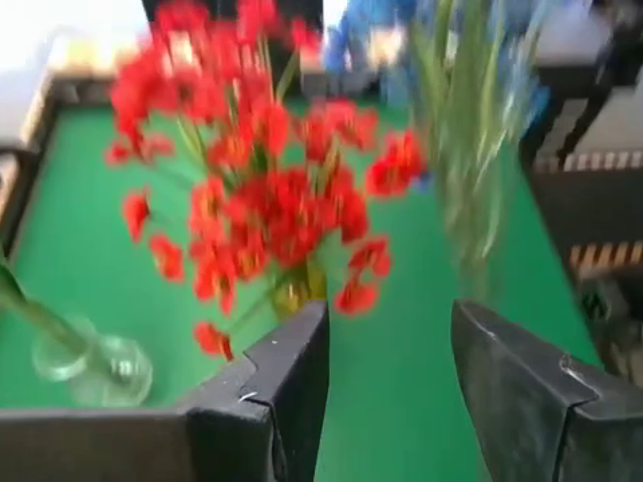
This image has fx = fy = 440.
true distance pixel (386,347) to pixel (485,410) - 44 cm
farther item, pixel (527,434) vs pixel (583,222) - pixel (583,222)
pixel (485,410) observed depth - 8 cm
